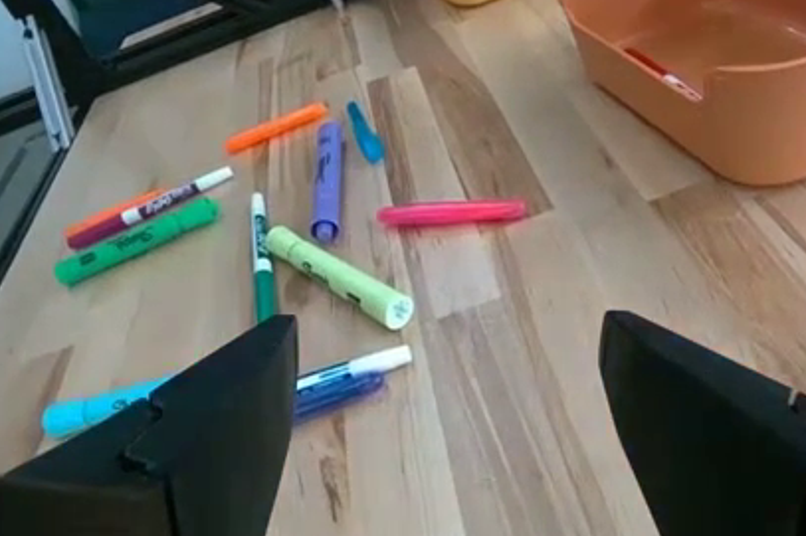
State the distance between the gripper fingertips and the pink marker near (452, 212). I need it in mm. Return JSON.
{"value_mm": 264}
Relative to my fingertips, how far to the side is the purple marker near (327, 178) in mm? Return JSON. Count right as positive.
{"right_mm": -57}
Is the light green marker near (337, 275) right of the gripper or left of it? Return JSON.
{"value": "left"}
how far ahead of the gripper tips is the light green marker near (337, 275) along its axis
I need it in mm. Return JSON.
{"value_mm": 225}
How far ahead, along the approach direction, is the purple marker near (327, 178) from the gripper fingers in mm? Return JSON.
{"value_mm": 317}
